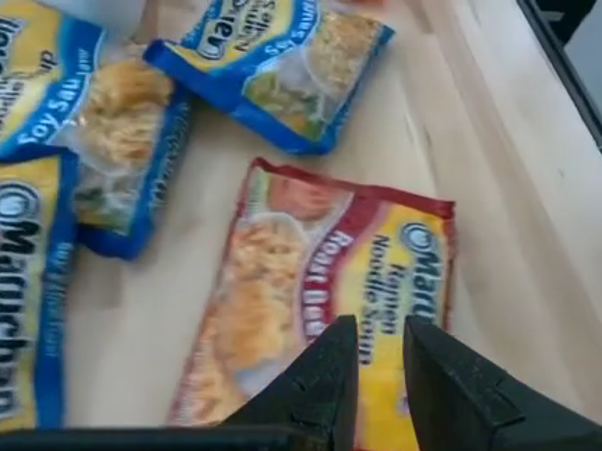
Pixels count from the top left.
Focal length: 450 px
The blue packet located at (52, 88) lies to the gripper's left.
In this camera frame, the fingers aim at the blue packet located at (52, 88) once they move up.
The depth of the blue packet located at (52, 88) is 22.4cm.
